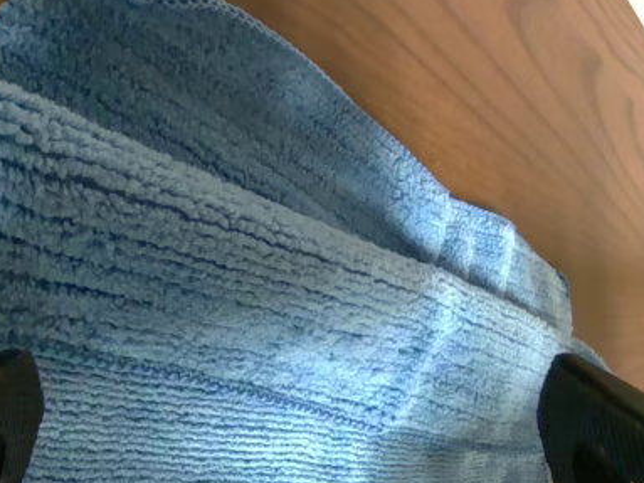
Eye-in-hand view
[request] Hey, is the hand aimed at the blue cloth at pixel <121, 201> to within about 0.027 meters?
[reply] No.
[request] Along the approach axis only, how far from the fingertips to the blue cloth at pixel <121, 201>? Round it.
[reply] About 0.03 meters.
